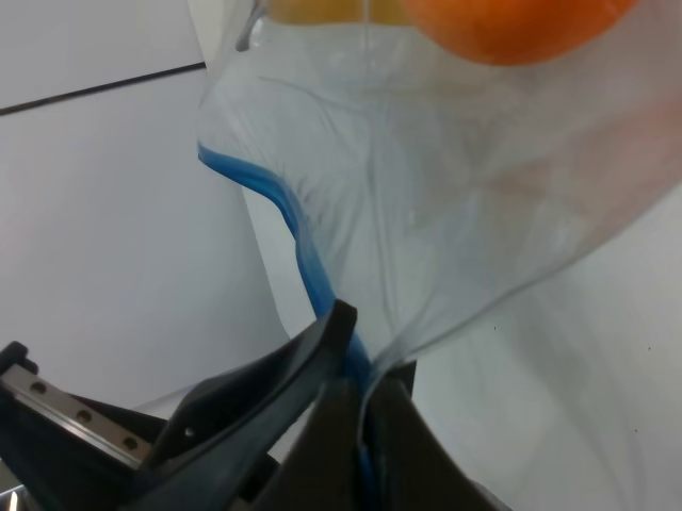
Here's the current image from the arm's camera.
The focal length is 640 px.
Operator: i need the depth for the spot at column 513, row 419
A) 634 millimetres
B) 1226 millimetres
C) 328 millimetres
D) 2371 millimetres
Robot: C
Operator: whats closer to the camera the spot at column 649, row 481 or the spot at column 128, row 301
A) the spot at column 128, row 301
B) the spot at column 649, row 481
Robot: B
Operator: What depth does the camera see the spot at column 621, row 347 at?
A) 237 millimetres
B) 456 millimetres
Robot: A
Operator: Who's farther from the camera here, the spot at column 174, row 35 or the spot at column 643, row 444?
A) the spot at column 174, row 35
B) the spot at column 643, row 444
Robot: A
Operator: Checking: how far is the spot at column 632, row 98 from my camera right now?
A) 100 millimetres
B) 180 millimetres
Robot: B
